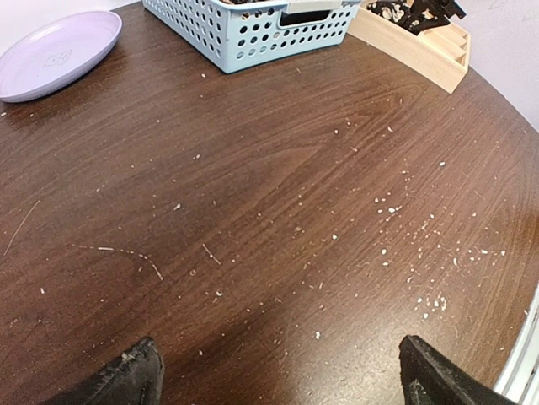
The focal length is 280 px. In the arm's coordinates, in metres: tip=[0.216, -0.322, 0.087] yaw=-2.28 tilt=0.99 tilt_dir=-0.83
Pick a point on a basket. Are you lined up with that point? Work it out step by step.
Basket: pixel (253, 25)
Spot straight below the gripper: (258, 358)
Error right in the image ≈ -0.026 m
Error up in the image ≈ 0.276 m
Image right, in the arm's axes = (cos(yaw), sin(yaw)) = (cos(-2.28), sin(-2.28)) = (-0.651, -0.759)
Image up, in the arm's axes = (-sin(yaw), cos(yaw)) = (0.759, -0.651)
Move = error right × image right + error up × image up = -0.026 × (-0.651, -0.759) + 0.276 × (0.759, -0.651) = (0.226, -0.160) m
Target = tip + move = (0.216, -0.322) + (0.226, -0.160) = (0.442, -0.482) m
Distance to move = √(0.226² + (-0.160)²) = 0.277 m
Lined up (within 0.02 m)? 0.277 ≥ 0.02, so no
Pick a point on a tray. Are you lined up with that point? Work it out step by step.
Tray: pixel (421, 51)
Spot straight below the gripper: (258, 358)
Error right in the image ≈ 0.211 m
Error up in the image ≈ 0.367 m
Image right, in the arm's axes = (cos(yaw), sin(yaw)) = (cos(-2.28), sin(-2.28)) = (-0.651, -0.759)
Image up, in the arm's axes = (-sin(yaw), cos(yaw)) = (0.759, -0.651)
Move = error right × image right + error up × image up = 0.211 × (-0.651, -0.759) + 0.367 × (0.759, -0.651) = (0.141, -0.399) m
Target = tip + move = (0.216, -0.322) + (0.141, -0.399) = (0.357, -0.721) m
Distance to move = √(0.141² + (-0.399)²) = 0.423 m
Lined up (within 0.02 m)? 0.423 ≥ 0.02, so no
